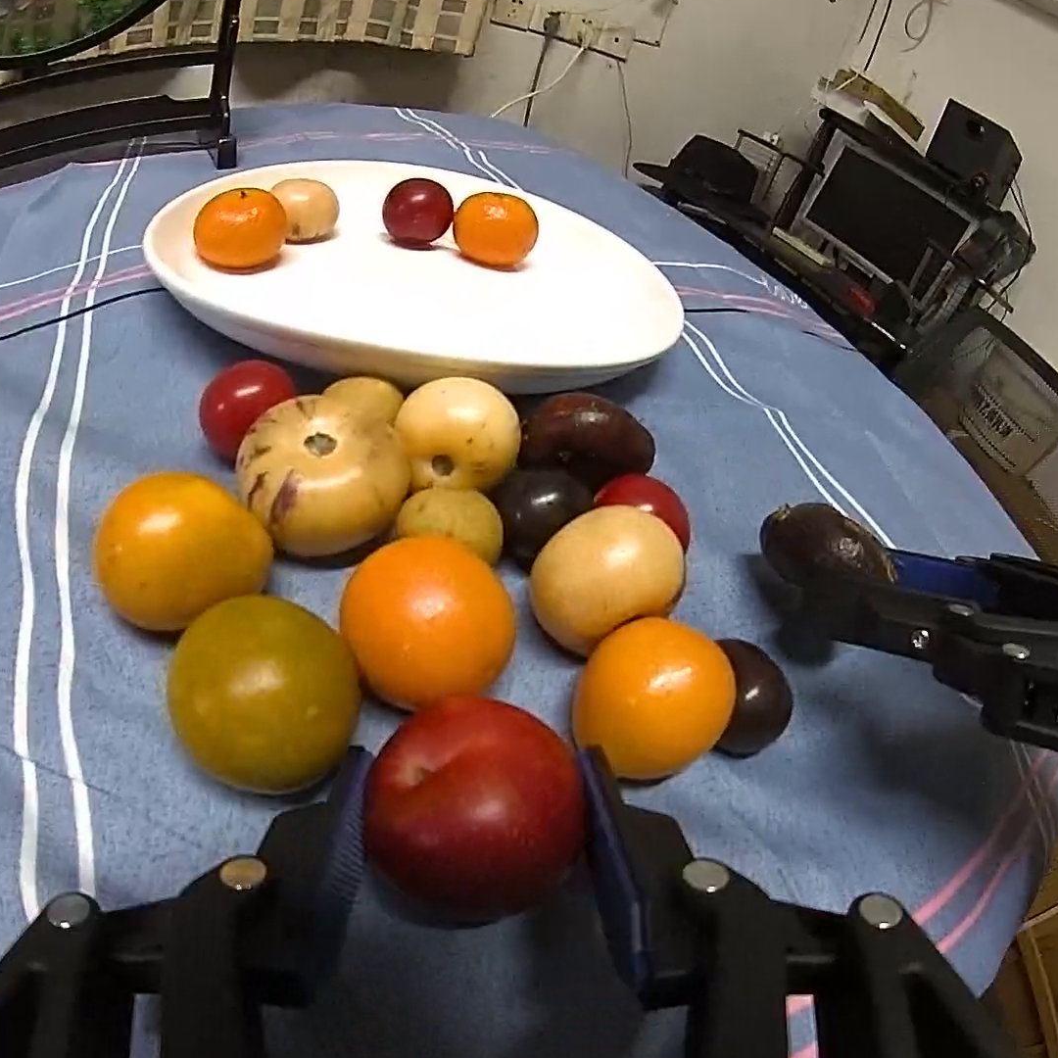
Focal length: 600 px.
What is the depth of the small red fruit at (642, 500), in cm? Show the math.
Actual size ≈ 2.6 cm
Edge pixels: (607, 483), (689, 523)
Size in pixels = √((689 - 607)² + (523 - 483)²) = 91 px
Distance from the camera = focal length · actual size / size in pixels = 600 · 2.6 / 91 = 17.1 cm
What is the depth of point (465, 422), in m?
0.158
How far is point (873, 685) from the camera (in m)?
0.174
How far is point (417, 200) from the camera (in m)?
0.261
